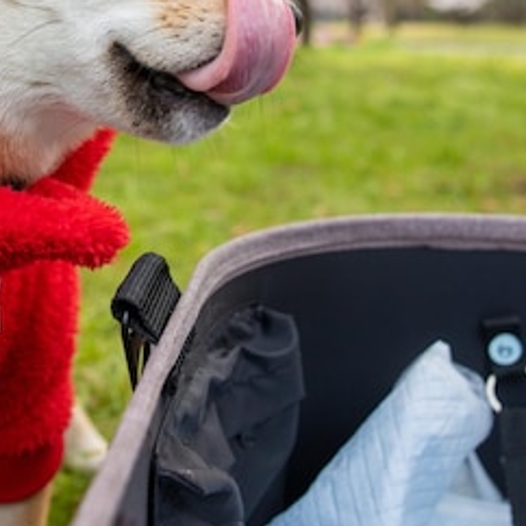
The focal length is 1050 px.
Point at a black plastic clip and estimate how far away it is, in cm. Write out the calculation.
Pixel: (144, 309)
Endpoints: (131, 387), (153, 253)
Span in pixels = sqrt((153 - 131)^2 + (387 - 253)^2) = 136 px
Physical span ≈ 5.4 cm
Depth = focal length * physical span / span in pixels = 1050 * 5.4 / 136 = 41.7 cm
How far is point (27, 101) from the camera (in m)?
0.50
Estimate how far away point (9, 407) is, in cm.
56.2
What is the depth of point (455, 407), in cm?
55.6
